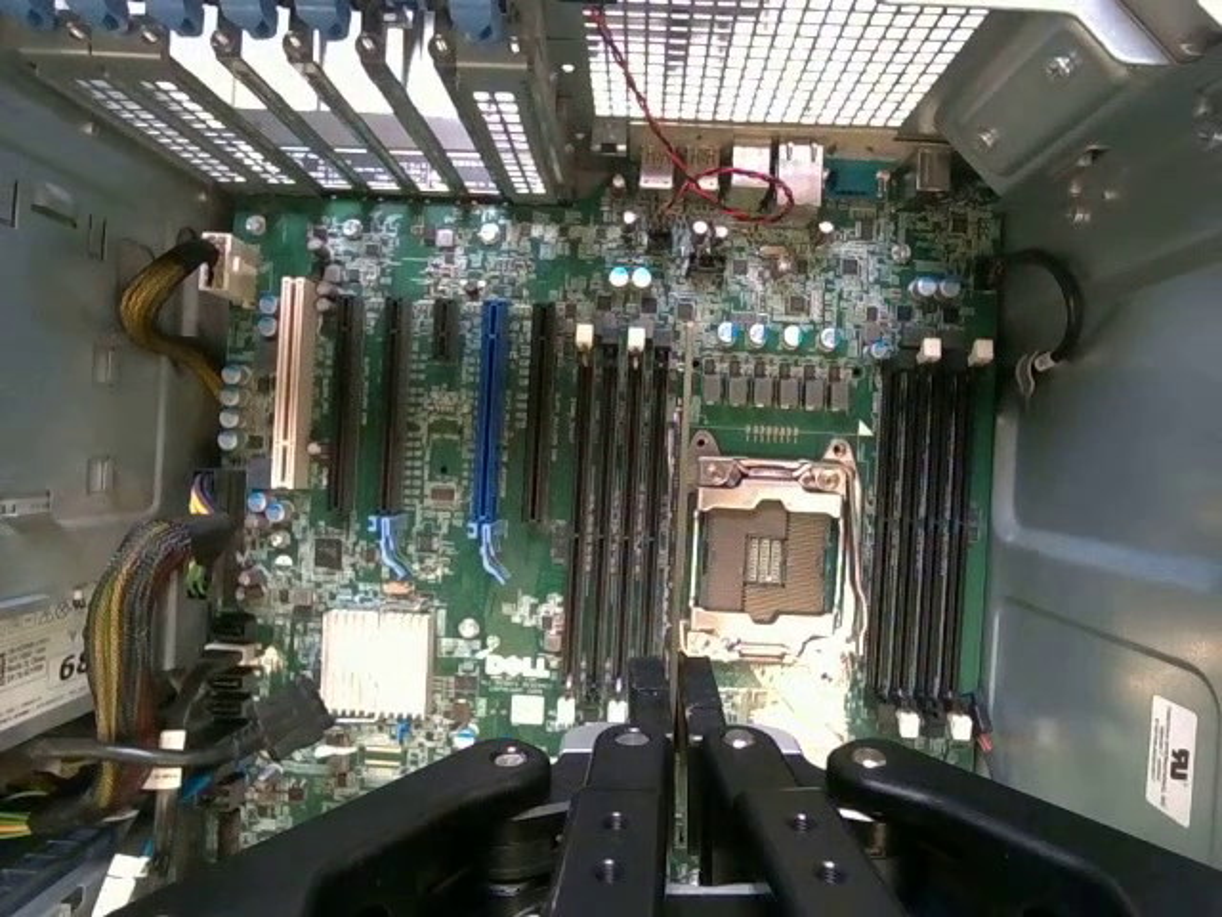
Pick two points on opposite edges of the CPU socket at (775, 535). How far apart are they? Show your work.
Actual size ≈ 8.1 cm
Edges: (770, 660), (779, 461)
Apparent size = √((779 - 770)² + (660 - 461)²) = 199 px
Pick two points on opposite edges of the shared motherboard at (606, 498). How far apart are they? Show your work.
Actual size ≈ 30.3 cm
Edges: (247, 523), (989, 472)
Apparent size = √((989 - 247)² + (523 - 472)²) = 744 px
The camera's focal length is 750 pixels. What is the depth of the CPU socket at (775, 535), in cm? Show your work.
Depth = focal length · actual size / apparent size = 750 · 8.1 / 199 = 30.5 cm
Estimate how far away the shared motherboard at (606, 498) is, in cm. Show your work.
Depth = focal length · actual size / apparent size = 750 · 30.3 / 744 = 30.5 cm
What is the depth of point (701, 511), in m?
0.303
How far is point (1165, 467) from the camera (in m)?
0.211
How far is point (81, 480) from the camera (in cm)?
24.8
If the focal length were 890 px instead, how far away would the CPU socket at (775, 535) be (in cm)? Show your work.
Depth = focal length · actual size / apparent size = 890 · 8.1 / 199 = 36.2 cm
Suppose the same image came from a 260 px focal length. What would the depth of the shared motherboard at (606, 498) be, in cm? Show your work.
Depth = focal length · actual size / apparent size = 260 · 30.3 / 744 = 10.6 cm
